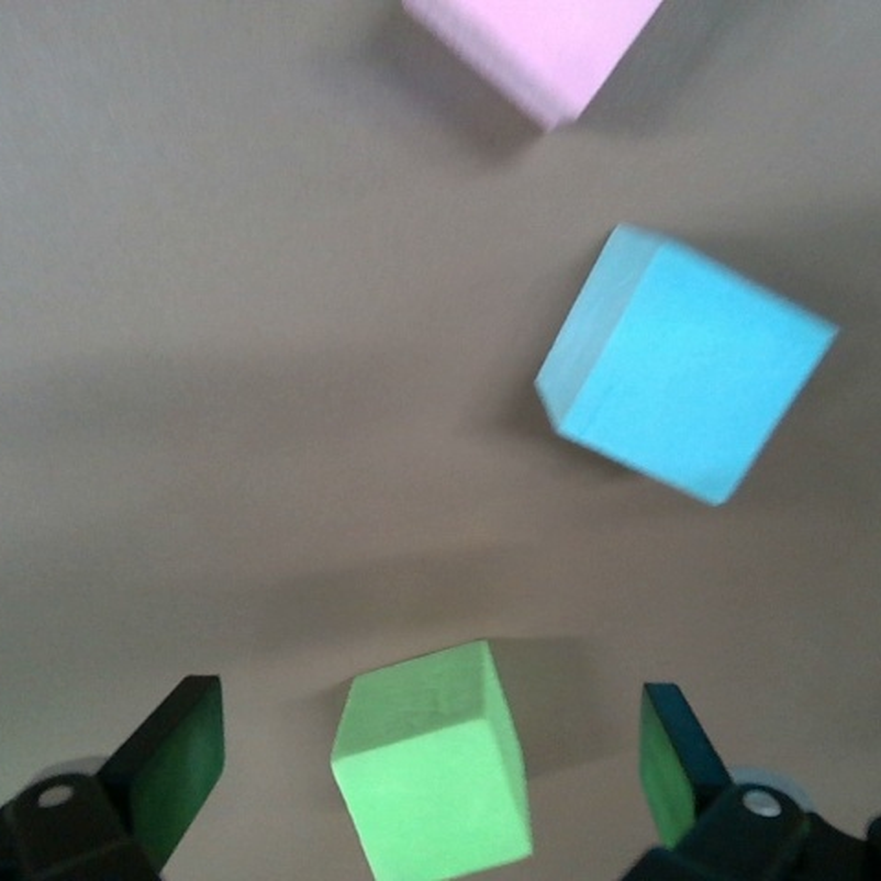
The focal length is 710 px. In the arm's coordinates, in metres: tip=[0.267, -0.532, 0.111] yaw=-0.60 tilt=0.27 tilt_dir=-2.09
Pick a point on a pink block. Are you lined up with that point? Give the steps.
Pink block: at (547, 54)
Spot straight below the gripper: (443, 500)
Offset right in the image ≈ 0.032 m
Offset up in the image ≈ 0.145 m
Image right, in the arm's axes = (cos(yaw), sin(yaw)) = (cos(-0.60), sin(-0.60)) = (0.825, -0.565)
Image up, in the arm's axes = (-sin(yaw), cos(yaw)) = (0.565, 0.825)
Move = offset right * image right + offset up * image up = 0.032 * (0.825, -0.565) + 0.145 * (0.565, 0.825) = (0.108, 0.102) m
New position = tip + move = (0.267, -0.532) + (0.108, 0.102) = (0.375, -0.430) m
Length of the move = sqrt(0.108^2 + 0.102^2) = 0.149 m
Lined up (within 0.02 m)? 0.149 >= 0.02, so no
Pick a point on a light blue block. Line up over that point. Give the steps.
Light blue block: at (678, 366)
Spot straight below the gripper: (443, 500)
Offset right in the image ≈ 0.069 m
Offset up in the image ≈ 0.067 m
Image right, in the arm's axes = (cos(yaw), sin(yaw)) = (cos(-0.60), sin(-0.60)) = (0.825, -0.565)
Image up, in the arm's axes = (-sin(yaw), cos(yaw)) = (0.565, 0.825)
Move = offset right * image right + offset up * image up = 0.069 * (0.825, -0.565) + 0.067 * (0.565, 0.825) = (0.095, 0.016) m
New position = tip + move = (0.267, -0.532) + (0.095, 0.016) = (0.362, -0.516) m
Length of the move = sqrt(0.095^2 + 0.016^2) = 0.096 m
Lined up already (within 0.02 m)? 0.096 >= 0.02, so no
